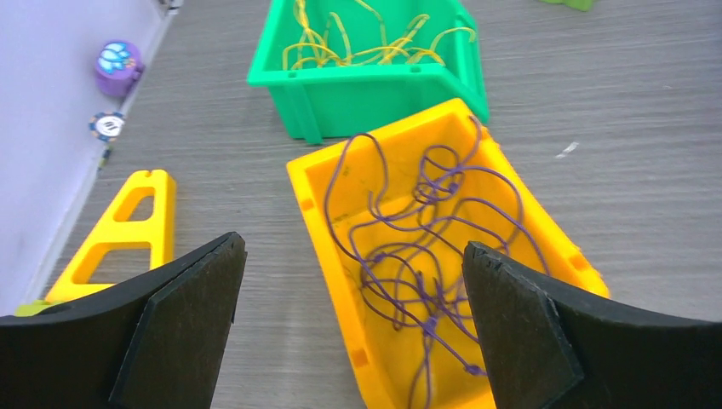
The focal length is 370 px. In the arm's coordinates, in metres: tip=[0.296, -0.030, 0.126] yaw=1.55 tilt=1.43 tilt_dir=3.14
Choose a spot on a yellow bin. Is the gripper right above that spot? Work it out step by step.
Yellow bin: at (397, 348)
Going straight down, the gripper lands at: (379, 322)
Gap right in the image ≈ 0.010 m
Gap up in the image ≈ -0.017 m
Image right, in the arm's axes = (cos(yaw), sin(yaw)) = (cos(1.55), sin(1.55)) = (0.021, 1.000)
Image up, in the arm's axes = (-sin(yaw), cos(yaw)) = (-1.000, 0.021)
Move = gap right × image right + gap up × image up = 0.010 × (0.021, 1.000) + (-0.017) × (-1.000, 0.021) = (0.017, 0.010) m
Target = tip + move = (0.296, -0.030) + (0.017, 0.010) = (0.313, -0.020) m
Distance to move = √(0.017² + 0.010²) = 0.01972 m
Lined up (within 0.02 m)? 0.01972 < 0.02, so yes
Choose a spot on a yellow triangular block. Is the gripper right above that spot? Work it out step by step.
Yellow triangular block: at (116, 233)
Going straight down, the gripper lands at: (379, 322)
Gap right in the image ≈ -0.212 m
Gap up in the image ≈ 0.075 m
Image right, in the arm's axes = (cos(yaw), sin(yaw)) = (cos(1.55), sin(1.55)) = (0.021, 1.000)
Image up, in the arm's axes = (-sin(yaw), cos(yaw)) = (-1.000, 0.021)
Move = gap right × image right + gap up × image up = -0.212 × (0.021, 1.000) + 0.075 × (-1.000, 0.021) = (-0.079, -0.210) m
Target = tip + move = (0.296, -0.030) + (-0.079, -0.210) = (0.217, -0.240) m
Distance to move = √((-0.079)² + (-0.210)²) = 0.224 m
Lined up (within 0.02 m)? 0.224 ≥ 0.02, so no
